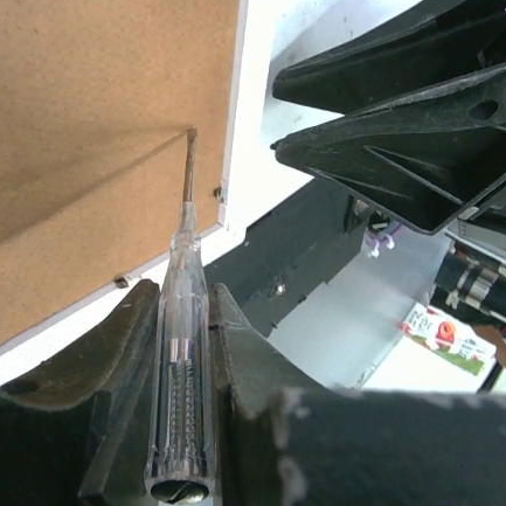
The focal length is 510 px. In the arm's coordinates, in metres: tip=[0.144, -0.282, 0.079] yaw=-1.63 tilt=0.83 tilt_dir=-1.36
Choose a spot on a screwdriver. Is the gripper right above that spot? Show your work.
Screwdriver: at (181, 446)
Where the gripper would land: (78, 215)
Gap right in the picture ≈ -0.042 m, after correcting for the viewing angle (in raw pixels, the point is right of the landing spot)
Gap up in the picture ≈ 0.023 m, after correcting for the viewing angle (in raw pixels, the point is below the landing spot)
Picture right, in the arm's axes = (cos(yaw), sin(yaw)) = (cos(-1.63), sin(-1.63)) = (-0.059, -0.998)
Picture up, in the arm's axes = (-sin(yaw), cos(yaw)) = (0.998, -0.059)
Move = gap right · picture right + gap up · picture up = -0.042 · (-0.059, -0.998) + 0.023 · (0.998, -0.059) = (0.025, 0.041) m
Goal = tip + move = (0.144, -0.282) + (0.025, 0.041) = (0.169, -0.241) m
Distance to move = √(0.025² + 0.041²) = 0.048 m
Lined up (within 0.02 m)? 0.048 ≥ 0.02, so no
